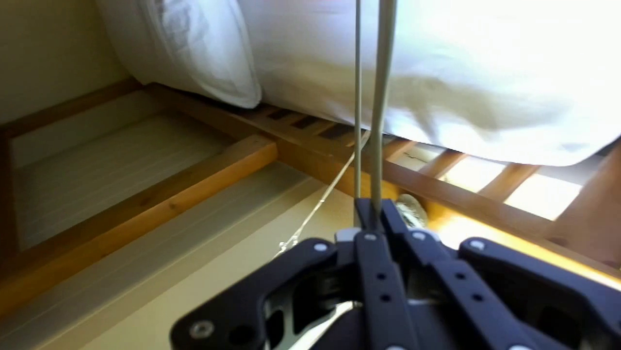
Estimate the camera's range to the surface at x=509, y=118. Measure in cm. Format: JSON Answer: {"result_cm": 45.6}
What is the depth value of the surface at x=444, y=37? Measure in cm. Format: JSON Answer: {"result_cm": 46.2}
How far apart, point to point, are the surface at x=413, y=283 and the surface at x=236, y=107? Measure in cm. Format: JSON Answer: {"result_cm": 94.4}
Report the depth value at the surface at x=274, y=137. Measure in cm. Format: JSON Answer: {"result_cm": 78.8}
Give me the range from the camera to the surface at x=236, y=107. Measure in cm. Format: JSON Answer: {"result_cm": 99.8}
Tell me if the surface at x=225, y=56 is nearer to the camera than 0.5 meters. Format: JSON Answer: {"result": false}
